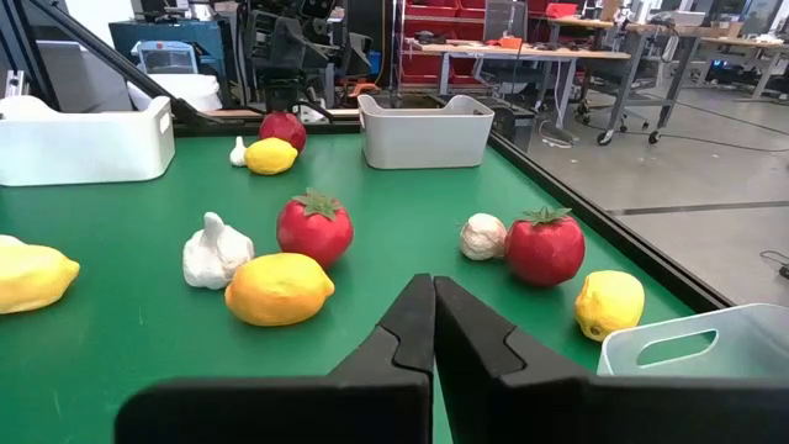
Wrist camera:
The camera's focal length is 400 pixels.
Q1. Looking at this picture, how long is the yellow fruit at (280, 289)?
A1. ~79 millimeters.

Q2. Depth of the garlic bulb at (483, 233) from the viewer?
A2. ~379 millimeters.

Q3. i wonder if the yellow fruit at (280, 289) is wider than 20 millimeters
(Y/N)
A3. Y.

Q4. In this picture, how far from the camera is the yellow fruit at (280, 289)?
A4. ~288 millimeters.

